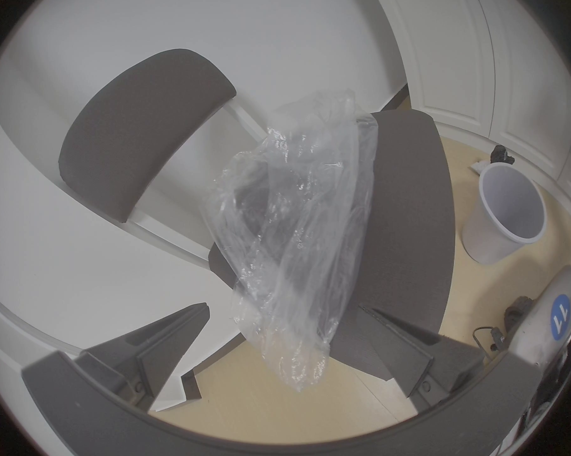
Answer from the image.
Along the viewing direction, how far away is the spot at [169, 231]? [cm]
Approximately 26.5 cm
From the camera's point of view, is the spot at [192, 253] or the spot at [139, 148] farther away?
The spot at [192, 253]
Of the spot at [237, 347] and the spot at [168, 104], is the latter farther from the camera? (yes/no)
No
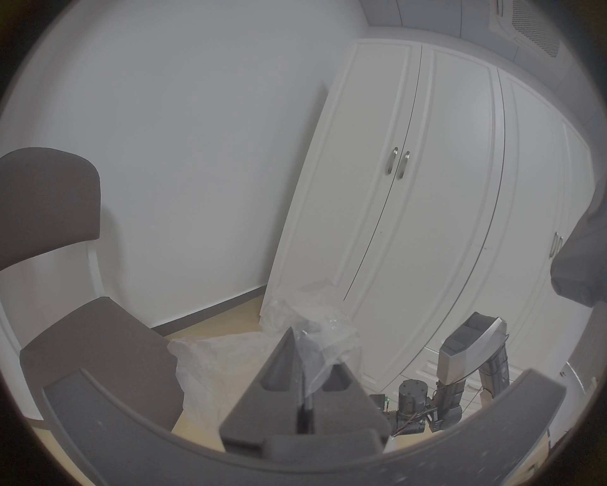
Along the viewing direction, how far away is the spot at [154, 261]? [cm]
Approximately 49.3 cm
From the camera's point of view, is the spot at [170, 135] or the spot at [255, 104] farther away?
The spot at [255, 104]
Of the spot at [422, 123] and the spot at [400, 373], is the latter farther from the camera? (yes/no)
Yes
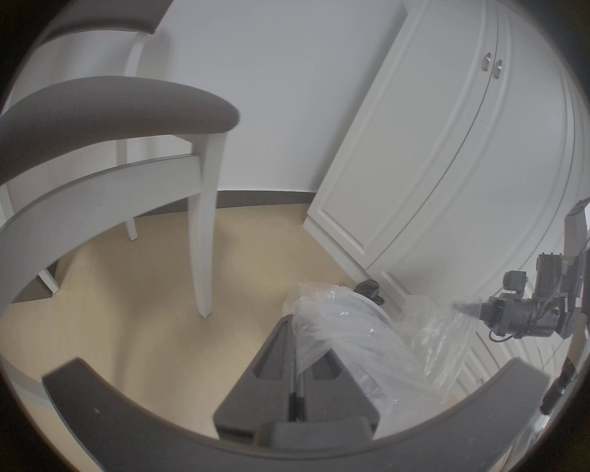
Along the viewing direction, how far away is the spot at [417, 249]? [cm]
Approximately 46.4 cm
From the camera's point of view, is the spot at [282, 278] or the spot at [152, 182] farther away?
The spot at [282, 278]
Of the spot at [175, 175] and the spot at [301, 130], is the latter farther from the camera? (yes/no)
Yes
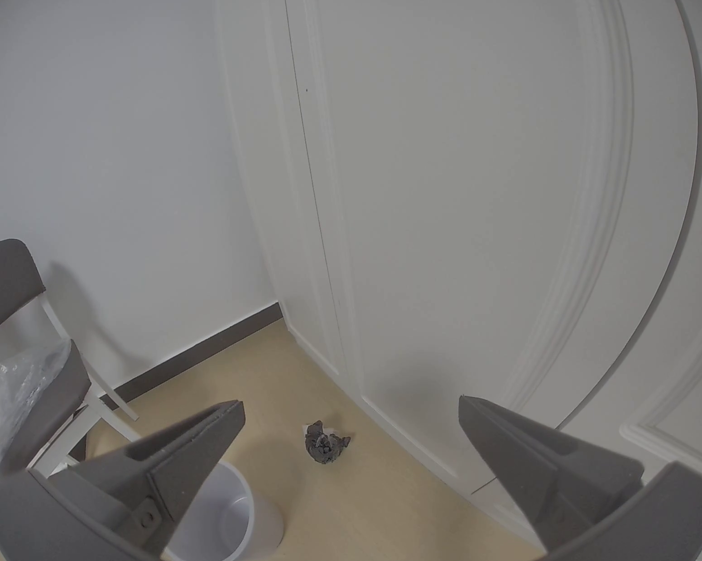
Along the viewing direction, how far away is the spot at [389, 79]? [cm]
Approximately 17.4 cm
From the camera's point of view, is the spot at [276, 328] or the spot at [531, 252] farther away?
The spot at [276, 328]
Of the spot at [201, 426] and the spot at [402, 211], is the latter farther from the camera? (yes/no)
Yes
